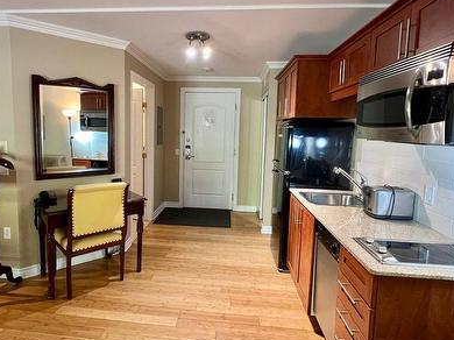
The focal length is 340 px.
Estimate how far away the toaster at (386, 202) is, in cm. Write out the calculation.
Opposite edges: (362, 201), (416, 203)
Physical size ≈ 34.2 cm
Apparent size = √((416 − 362)² + (203 − 201)²) = 54 px
Depth = focal length × physical size ÷ apparent size = 340 × 34.2 ÷ 54 = 215.3 cm
